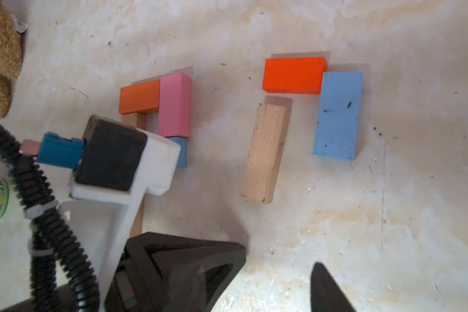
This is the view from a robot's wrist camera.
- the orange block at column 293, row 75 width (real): 3 cm
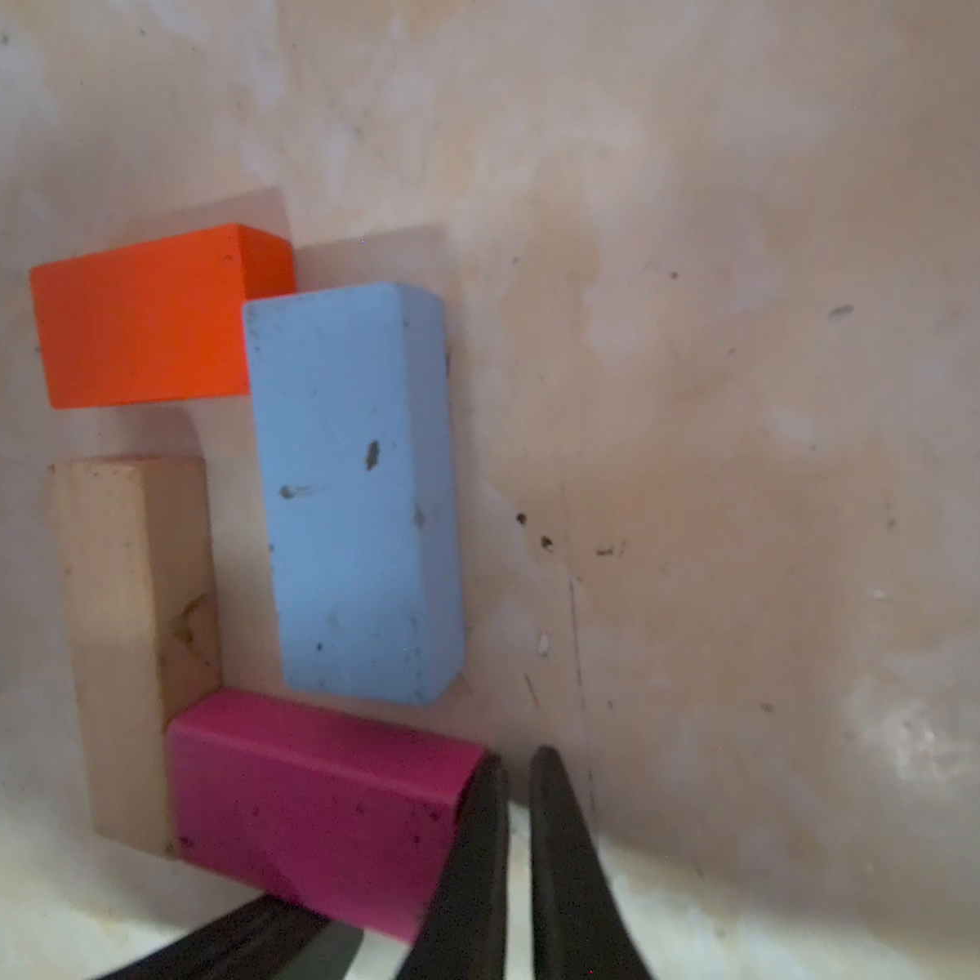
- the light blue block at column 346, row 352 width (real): 3 cm
